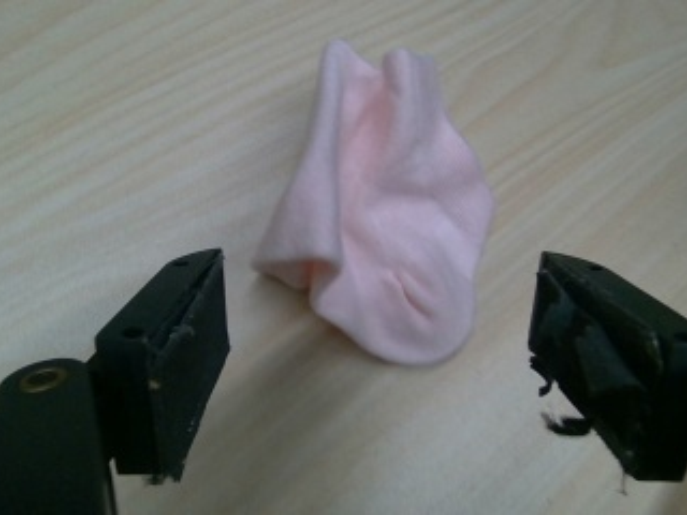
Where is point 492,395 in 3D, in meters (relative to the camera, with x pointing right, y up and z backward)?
(0.048, -0.045, -0.151)

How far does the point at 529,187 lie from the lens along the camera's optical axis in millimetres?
182

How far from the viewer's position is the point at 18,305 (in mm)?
131

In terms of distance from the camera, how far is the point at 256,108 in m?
0.168

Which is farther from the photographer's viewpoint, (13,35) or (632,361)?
(13,35)

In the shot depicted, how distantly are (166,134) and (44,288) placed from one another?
0.205 ft

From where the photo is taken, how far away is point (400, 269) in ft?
0.495

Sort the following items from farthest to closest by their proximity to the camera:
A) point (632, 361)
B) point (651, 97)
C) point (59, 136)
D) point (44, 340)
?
1. point (651, 97)
2. point (59, 136)
3. point (44, 340)
4. point (632, 361)

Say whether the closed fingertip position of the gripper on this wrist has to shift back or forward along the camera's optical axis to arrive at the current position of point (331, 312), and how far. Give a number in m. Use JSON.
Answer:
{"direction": "forward", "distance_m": 0.025}

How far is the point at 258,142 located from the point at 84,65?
6.6cm

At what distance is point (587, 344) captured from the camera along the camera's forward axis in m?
0.081

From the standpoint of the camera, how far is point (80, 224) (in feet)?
0.465

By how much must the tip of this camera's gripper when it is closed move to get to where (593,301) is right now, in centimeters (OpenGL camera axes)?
(3.5, 0.0, 3.2)

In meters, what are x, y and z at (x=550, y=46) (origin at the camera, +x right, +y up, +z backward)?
(0.094, 0.096, -0.211)

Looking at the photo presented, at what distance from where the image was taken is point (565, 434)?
0.152 meters

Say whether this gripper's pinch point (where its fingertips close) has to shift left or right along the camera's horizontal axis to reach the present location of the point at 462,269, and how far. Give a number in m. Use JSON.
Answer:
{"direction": "right", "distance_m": 0.033}

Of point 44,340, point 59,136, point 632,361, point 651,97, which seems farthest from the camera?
point 651,97

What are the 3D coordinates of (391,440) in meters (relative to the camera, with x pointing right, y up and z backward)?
(0.014, -0.055, -0.140)

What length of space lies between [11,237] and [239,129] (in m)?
0.078

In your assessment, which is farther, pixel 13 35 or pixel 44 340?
pixel 13 35

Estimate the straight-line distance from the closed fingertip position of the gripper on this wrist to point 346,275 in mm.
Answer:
30

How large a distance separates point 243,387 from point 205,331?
0.055m

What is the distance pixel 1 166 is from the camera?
14.3cm

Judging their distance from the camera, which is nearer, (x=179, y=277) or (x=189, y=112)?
(x=179, y=277)

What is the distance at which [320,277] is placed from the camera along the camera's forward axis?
0.138 metres

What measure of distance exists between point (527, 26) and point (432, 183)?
0.358ft

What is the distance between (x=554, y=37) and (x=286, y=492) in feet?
0.717
